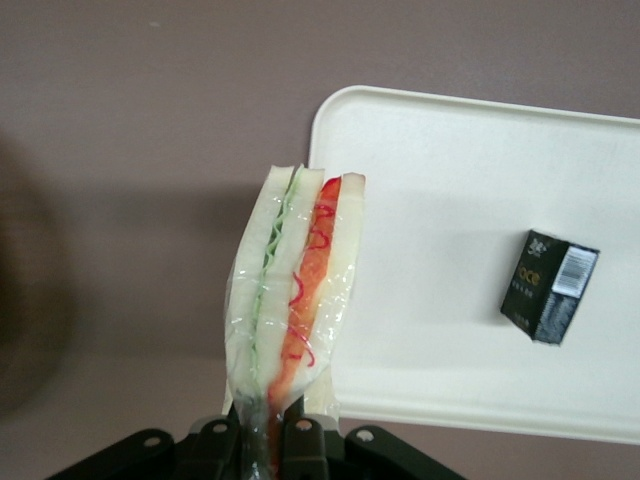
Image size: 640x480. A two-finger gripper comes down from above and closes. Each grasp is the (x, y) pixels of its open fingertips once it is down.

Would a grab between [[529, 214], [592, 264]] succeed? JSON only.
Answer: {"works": true}

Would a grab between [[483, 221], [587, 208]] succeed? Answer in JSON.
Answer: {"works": false, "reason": "slips"}

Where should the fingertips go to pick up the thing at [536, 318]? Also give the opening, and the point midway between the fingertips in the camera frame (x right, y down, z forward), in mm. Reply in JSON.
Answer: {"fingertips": [[500, 325], [585, 240]], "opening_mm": 89, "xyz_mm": [167, 30, 294]}

